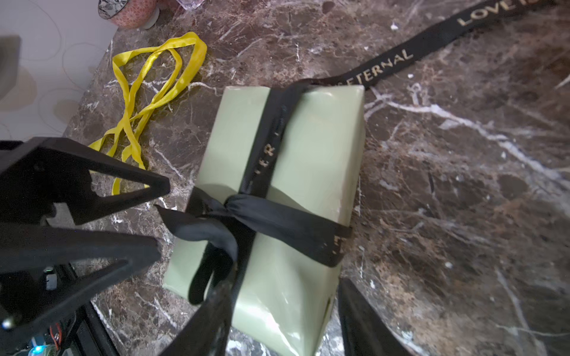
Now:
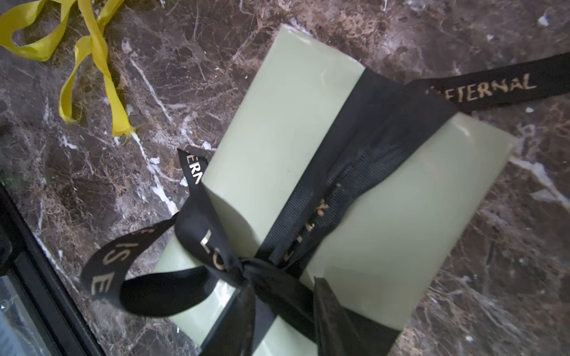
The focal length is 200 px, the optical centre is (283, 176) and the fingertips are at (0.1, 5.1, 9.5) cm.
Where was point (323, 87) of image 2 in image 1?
[250, 106]
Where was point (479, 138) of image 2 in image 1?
[338, 94]
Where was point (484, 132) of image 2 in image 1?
[340, 90]
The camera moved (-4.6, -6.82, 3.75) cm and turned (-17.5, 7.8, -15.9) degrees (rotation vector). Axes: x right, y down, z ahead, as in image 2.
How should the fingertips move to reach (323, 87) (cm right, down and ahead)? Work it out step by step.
Match in image 1: (250, 106)
Lens distortion: small
Corrected for the turn = (250, 106) rotated by (17.5, -7.8, 15.9) degrees = (247, 11)
Shift in x = 247 - 323 = -76 px
Pixels from centre = 247 - 283 = -36 px
Depth = (focal length × move right - pixels from centre × move ahead) / shift = (200 × (-4.6) - (-36) × 3.75) / (-76) = (-920 - (-135)) / (-76) = -785 / (-76) = 10.3 cm
Right of the camera ≈ 2.1 cm
Down from the camera ≈ -4.3 cm
From the fingertips = (right, down, depth) - fingertips = (2.1, -4.3, 10.3) - (0.1, 5.1, 9.5) = (2.0, -9.4, 0.8) cm
Between the fingers? no
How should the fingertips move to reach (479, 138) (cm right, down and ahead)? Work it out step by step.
Match in image 1: (338, 94)
Lens distortion: small
Corrected for the turn = (338, 94) rotated by (17.5, -7.8, 15.9) degrees = (349, 35)
Shift in x = 349 - 479 = -130 px
Pixels from centre = 349 - 283 = 66 px
Depth = (focal length × move right - pixels from centre × move ahead) / shift = (200 × (-4.6) - 66 × 3.75) / (-130) = (-920 - 247.5) / (-130) = -1167.5 / (-130) = 9.0 cm
Right of the camera = (x - centre x) × depth / focal length = (479 - 283) × 9.0 / 200 = 8.8 cm
Down from the camera = (y - centre y) × depth / focal length = (138 - 176) × 9.0 / 200 = -1.7 cm
From the fingertips = (right, down, depth) - fingertips = (8.8, -1.7, 9.0) - (0.1, 5.1, 9.5) = (8.7, -6.8, -0.5) cm
Between the fingers? no
